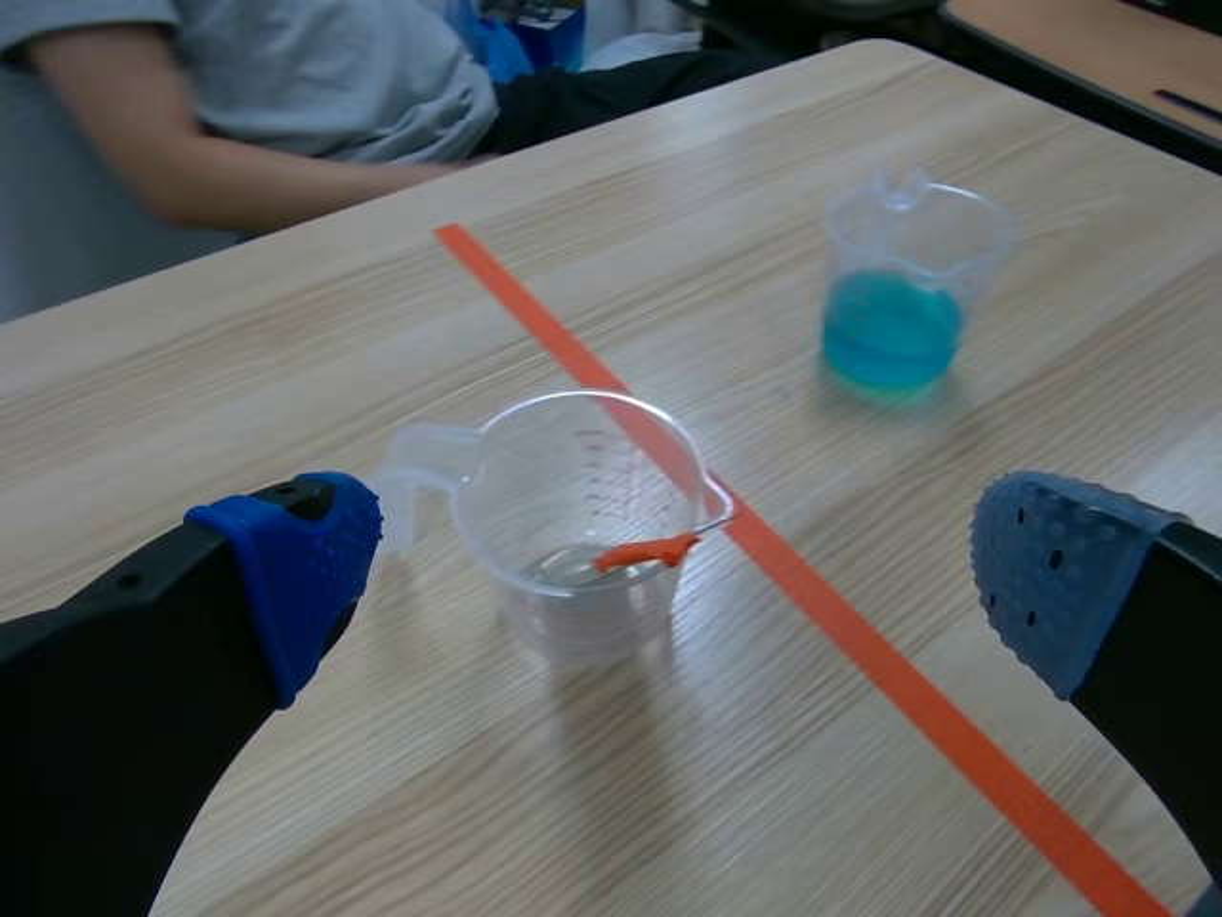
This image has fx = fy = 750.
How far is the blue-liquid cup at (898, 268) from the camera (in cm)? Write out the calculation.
Physical span: about 11.6 cm
Endpoints: (842, 373), (943, 186)
Span in pixels = sqrt((943 - 842)^2 + (373 - 186)^2) = 213 px
Distance = focal length * physical span / span in pixels = 750 * 11.6 / 213 = 40.8 cm
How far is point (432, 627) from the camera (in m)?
0.330
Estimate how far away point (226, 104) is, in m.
0.748
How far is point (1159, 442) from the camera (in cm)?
40.6
